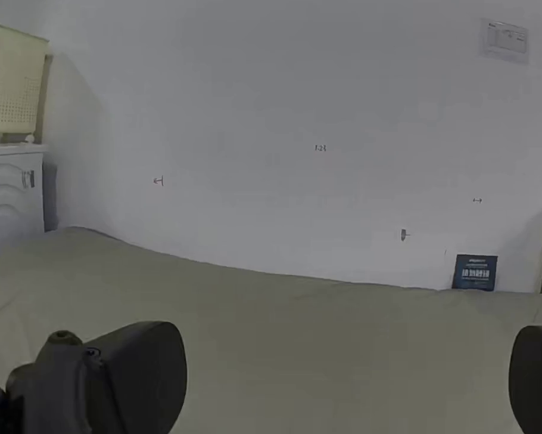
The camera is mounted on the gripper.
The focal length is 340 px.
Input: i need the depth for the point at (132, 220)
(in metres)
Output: 1.41
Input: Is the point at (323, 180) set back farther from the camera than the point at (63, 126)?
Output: no
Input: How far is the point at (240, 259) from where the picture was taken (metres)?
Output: 1.31
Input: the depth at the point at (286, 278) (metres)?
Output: 1.19
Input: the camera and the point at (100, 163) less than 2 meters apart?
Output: yes
